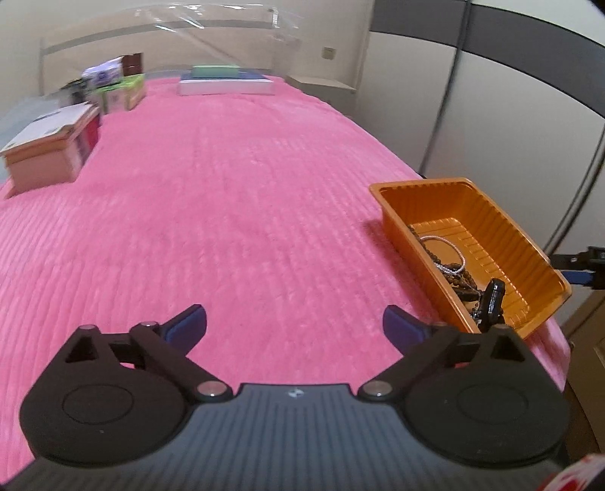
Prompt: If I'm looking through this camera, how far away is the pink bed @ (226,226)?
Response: 35.7 cm.

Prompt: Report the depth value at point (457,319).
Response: 23.5 cm.

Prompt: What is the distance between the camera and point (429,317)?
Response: 28.2 cm.

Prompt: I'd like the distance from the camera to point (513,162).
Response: 96.0 cm.

